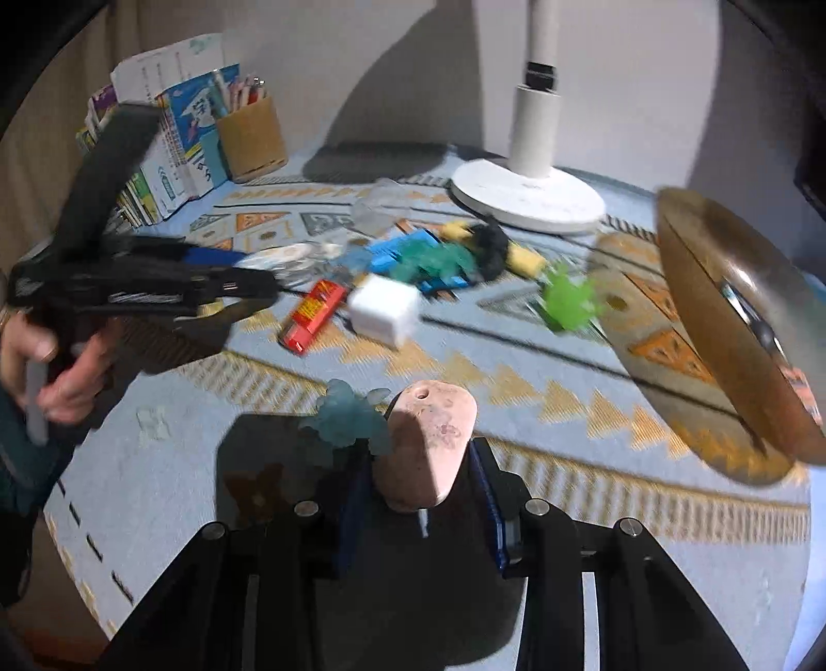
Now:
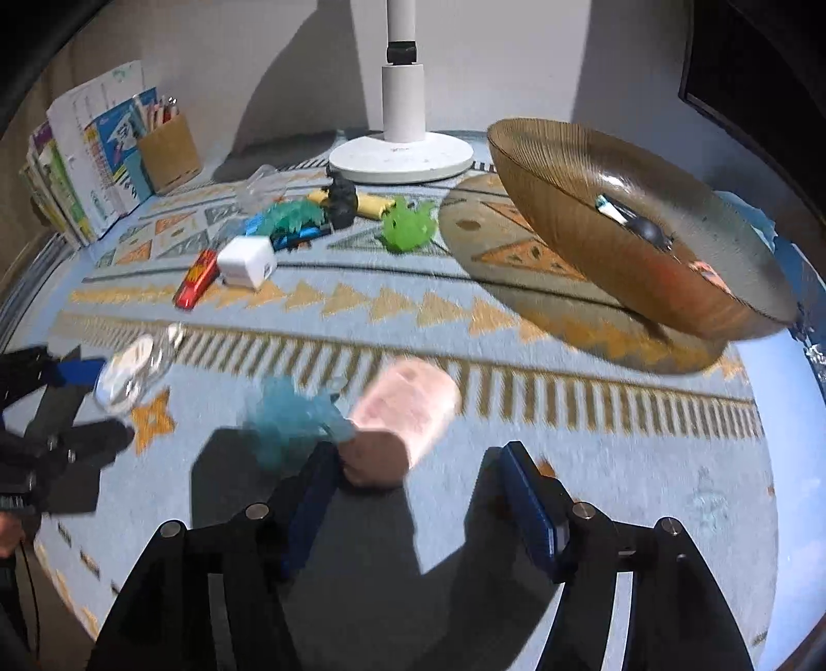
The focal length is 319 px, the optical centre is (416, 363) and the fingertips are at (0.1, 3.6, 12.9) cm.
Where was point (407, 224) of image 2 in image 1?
[569, 299]
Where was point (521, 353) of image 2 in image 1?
[668, 468]
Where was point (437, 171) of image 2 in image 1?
[577, 224]
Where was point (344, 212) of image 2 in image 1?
[496, 265]
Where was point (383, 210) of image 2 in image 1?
[541, 272]
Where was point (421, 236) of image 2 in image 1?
[584, 316]
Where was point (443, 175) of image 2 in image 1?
[580, 229]
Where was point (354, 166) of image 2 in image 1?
[485, 199]
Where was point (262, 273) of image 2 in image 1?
[407, 331]
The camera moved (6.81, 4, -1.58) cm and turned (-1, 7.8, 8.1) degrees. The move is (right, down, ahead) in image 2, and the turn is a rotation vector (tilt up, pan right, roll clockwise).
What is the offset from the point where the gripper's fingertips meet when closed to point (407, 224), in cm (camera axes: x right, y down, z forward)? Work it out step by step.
In image 1: (569, 299)
Lens distortion: too large to triangulate
Depth by eye ~ 19.8 cm
Right of the camera ~ -0.6 cm
Down from the camera ~ -9.2 cm
Offset = (right, down, depth) - fingertips = (-0.6, -9.2, 19.8) - (0.1, 3.6, 12.9) = (-0.7, -12.8, 6.9) cm
Between the fingers? no
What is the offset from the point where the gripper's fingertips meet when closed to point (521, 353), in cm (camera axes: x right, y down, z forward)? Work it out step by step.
In image 1: (668, 468)
Lens distortion: too large to triangulate
Depth by eye ~ 15.5 cm
Right of the camera ~ 5.3 cm
Down from the camera ~ -0.5 cm
Offset = (right, down, depth) - fingertips = (5.3, -0.5, 15.5) - (0.1, 3.6, 12.9) = (5.2, -4.1, 2.6) cm
Between the fingers? no
